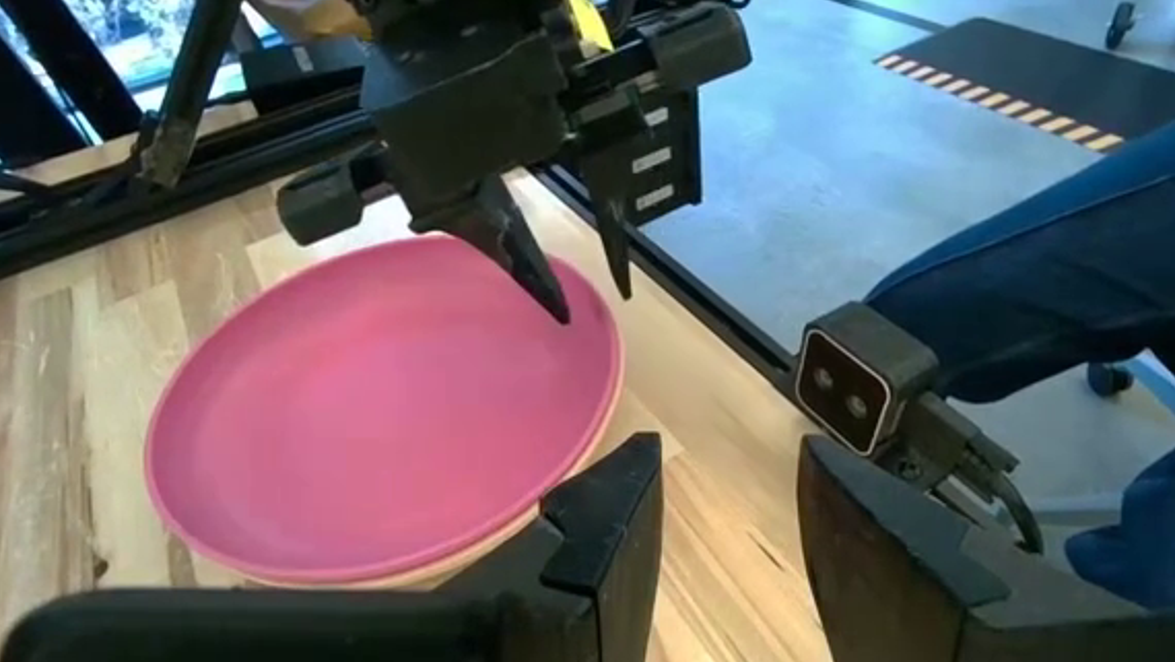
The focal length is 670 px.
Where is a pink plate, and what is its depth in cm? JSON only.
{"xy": [376, 419], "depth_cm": 31.5}
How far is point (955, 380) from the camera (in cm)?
68.4
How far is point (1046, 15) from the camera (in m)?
2.111
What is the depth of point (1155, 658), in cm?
3.8
